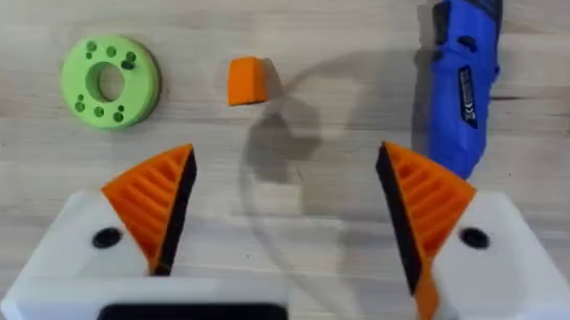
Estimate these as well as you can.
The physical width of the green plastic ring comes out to 9.1 cm.
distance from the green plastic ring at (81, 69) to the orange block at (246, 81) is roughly 17.4 cm
